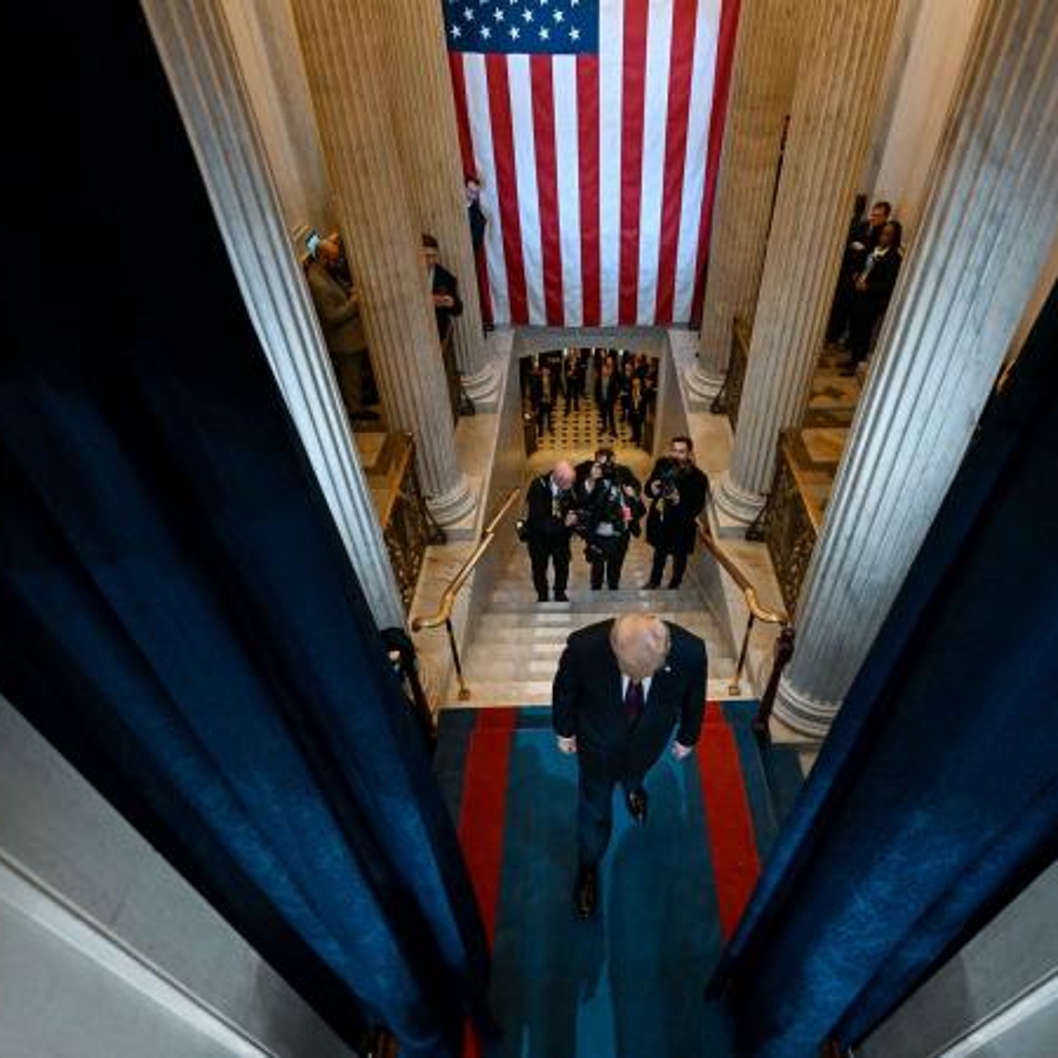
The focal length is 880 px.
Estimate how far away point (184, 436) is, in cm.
247.7
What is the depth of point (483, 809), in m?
5.569
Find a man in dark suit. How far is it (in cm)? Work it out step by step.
Position in the image: (624, 720)
Edges: (579, 915), (650, 614)
Span in the image = sqrt((650 - 579)**2 + (915 - 614)**2) = 309 px
True span ~ 155.0 cm
Depth = focal length * true span / span in the image = 880 * 155.0 / 309 = 441.4 cm
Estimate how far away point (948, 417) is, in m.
4.469
